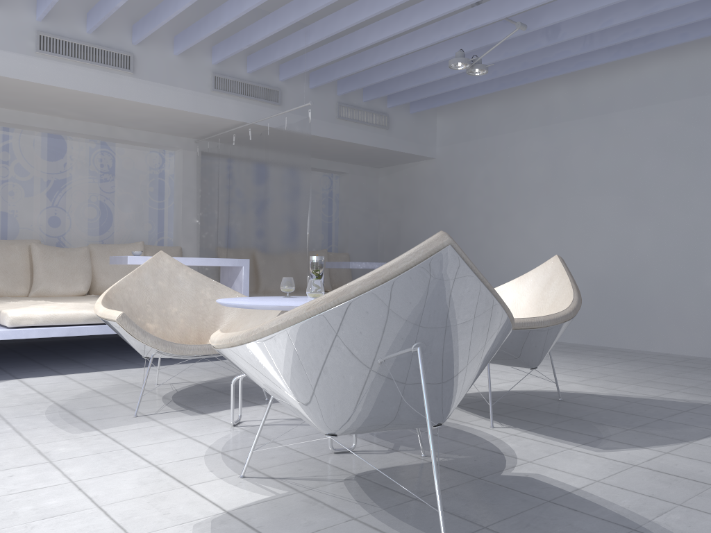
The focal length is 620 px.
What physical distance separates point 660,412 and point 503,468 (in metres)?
1.30

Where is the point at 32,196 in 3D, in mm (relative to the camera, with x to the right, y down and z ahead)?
(-2916, -637, 5566)

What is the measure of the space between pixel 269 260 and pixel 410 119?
273 cm

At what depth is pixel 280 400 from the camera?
1694 mm

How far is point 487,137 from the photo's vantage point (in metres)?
6.69

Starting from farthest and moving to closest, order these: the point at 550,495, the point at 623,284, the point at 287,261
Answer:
1. the point at 623,284
2. the point at 287,261
3. the point at 550,495

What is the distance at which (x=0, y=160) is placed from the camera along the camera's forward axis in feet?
17.7

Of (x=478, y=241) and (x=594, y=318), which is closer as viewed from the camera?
(x=594, y=318)

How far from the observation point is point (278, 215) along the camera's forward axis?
5.14m

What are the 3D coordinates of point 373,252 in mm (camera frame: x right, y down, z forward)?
(238, -184, 7971)

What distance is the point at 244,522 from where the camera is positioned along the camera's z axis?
160cm

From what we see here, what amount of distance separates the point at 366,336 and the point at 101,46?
13.9ft

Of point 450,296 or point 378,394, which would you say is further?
point 378,394

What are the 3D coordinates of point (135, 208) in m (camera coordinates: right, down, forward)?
(-2.20, -0.58, 6.17)

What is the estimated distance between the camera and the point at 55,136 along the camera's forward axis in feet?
18.7

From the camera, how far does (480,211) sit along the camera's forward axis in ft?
22.1

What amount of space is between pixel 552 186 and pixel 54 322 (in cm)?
459

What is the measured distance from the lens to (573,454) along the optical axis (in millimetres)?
2245

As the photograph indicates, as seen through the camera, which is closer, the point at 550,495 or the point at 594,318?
the point at 550,495

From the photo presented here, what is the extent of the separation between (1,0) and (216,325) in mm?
2975

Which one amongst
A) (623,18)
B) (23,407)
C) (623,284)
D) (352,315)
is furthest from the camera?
(623,284)

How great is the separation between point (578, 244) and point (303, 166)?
2.76m

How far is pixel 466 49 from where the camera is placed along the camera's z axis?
5005mm
